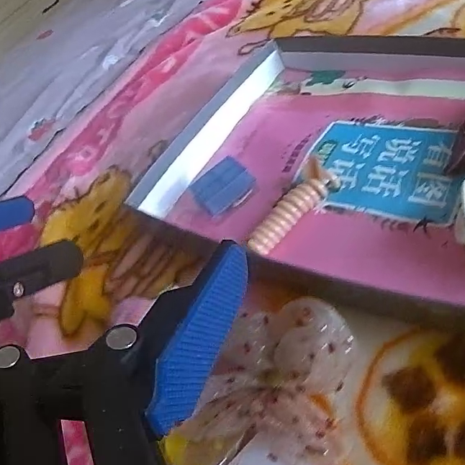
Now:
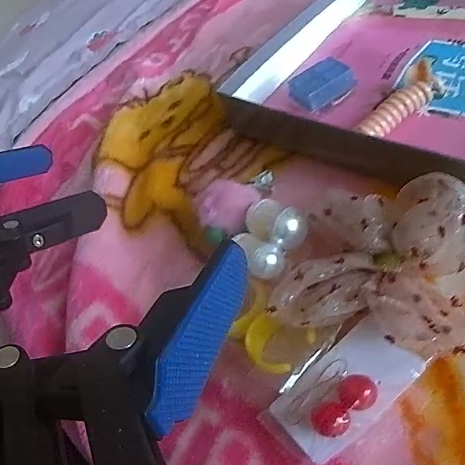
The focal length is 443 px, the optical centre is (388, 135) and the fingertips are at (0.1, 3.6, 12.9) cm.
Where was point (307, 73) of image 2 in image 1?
[209, 175]
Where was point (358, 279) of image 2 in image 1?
[249, 397]
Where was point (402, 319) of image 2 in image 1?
[283, 439]
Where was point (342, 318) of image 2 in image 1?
[236, 434]
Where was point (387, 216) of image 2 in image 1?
[270, 336]
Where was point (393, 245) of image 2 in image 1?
[276, 365]
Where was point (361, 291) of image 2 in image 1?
[250, 409]
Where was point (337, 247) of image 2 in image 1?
[229, 366]
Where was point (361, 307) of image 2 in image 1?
[249, 425]
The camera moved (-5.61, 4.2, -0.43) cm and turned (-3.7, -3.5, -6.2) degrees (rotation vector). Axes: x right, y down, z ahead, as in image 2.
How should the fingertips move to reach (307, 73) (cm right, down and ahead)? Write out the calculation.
In image 1: (209, 175)
Lens distortion: too large to triangulate
Estimated depth ≈ 31.9 cm
Right of the camera = (x − centre x) × depth / focal length = (307 − 388) × 31.9 / 443 = -5.8 cm
Down from the camera = (y − centre y) × depth / focal length = (73 − 135) × 31.9 / 443 = -4.5 cm
From the fingertips = (right, down, depth) − fingertips = (-5.8, -4.5, 31.9) − (0.1, 3.6, 12.9) = (-5.9, -8.1, 19.0) cm
Would the fingertips close on that exact spot? no
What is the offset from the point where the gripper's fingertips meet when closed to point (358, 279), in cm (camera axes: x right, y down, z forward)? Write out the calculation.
In image 1: (249, 397)
Lens distortion: too large to triangulate
Estimated depth ≈ 19.8 cm
Right of the camera ≈ -1.4 cm
Down from the camera ≈ 6.7 cm
From the fingertips = (right, down, depth) − fingertips = (-1.4, 6.7, 19.8) − (0.1, 3.6, 12.9) = (-1.5, 3.1, 6.9) cm
Would the fingertips close on that exact spot? no
